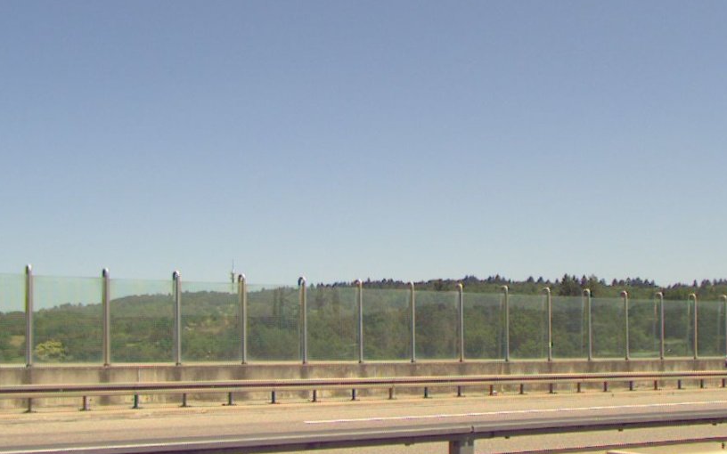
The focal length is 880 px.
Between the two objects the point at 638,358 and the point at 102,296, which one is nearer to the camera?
the point at 102,296

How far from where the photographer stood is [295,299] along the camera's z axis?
86.4 ft

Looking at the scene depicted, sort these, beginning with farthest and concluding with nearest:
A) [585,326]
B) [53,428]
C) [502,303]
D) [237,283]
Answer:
1. [585,326]
2. [502,303]
3. [237,283]
4. [53,428]

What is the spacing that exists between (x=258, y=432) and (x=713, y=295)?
2765 cm

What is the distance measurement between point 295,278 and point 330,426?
431 inches

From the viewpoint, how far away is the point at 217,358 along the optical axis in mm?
24565

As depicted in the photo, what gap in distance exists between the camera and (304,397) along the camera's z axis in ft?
79.4

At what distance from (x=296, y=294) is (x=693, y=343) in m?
18.4

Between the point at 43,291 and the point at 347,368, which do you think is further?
the point at 347,368

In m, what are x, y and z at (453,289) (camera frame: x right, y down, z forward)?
(2.99, 2.06, 29.71)

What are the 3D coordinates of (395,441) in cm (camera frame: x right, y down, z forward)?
(50, 322, 1353)

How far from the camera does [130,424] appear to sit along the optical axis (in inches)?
674

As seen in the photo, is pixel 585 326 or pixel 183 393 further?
pixel 585 326

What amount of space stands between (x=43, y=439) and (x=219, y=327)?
45240 mm

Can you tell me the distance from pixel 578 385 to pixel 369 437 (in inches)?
705

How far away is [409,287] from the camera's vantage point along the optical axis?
93.4 feet

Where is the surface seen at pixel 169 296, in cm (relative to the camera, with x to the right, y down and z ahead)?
(-538, 187, 2405)

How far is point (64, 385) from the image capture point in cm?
2108

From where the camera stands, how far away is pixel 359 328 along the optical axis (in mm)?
27395

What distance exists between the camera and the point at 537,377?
102ft

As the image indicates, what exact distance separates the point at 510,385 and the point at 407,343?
4160 mm

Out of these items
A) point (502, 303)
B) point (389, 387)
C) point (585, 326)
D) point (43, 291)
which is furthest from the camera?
point (585, 326)

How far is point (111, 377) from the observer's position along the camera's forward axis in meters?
21.7
